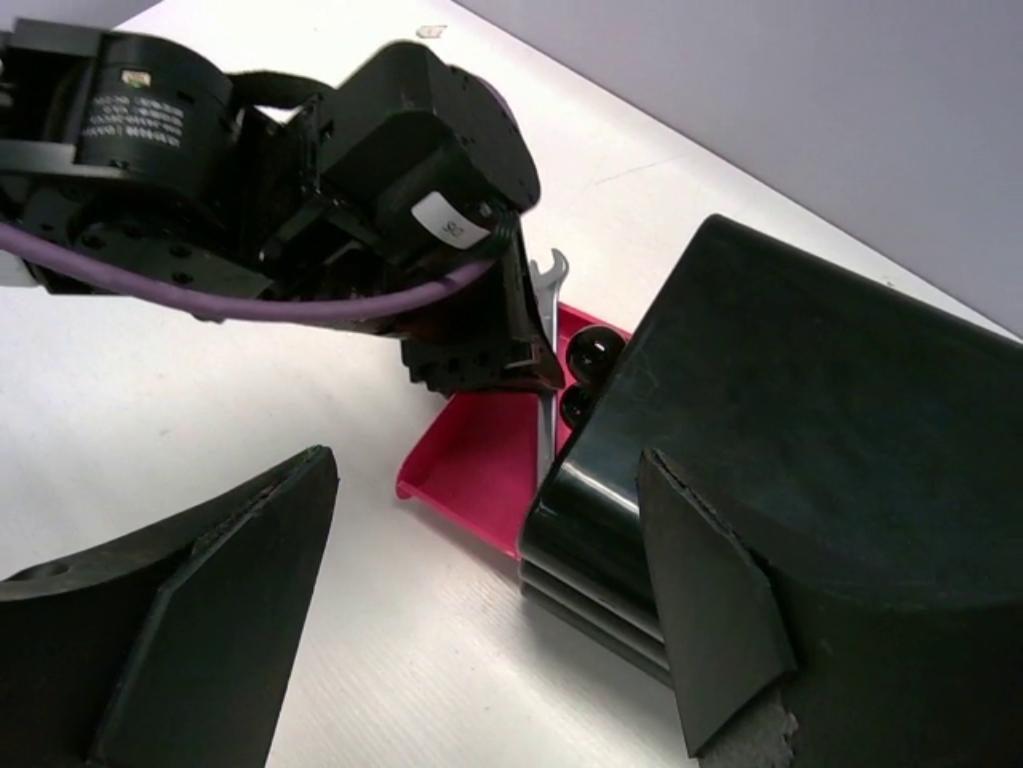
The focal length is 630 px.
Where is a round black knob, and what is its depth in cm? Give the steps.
Pixel: (595, 348)
Edge pixels: (577, 379), (607, 326)
Size in the image = √((607 - 577)² + (379 - 326)²) = 61 px
True size ≈ 2.9 cm
Depth = focal length × true size / size in the image = 630 × 2.9 / 61 = 30.0 cm
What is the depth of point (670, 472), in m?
0.13
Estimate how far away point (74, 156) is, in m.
0.18
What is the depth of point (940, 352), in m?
0.26
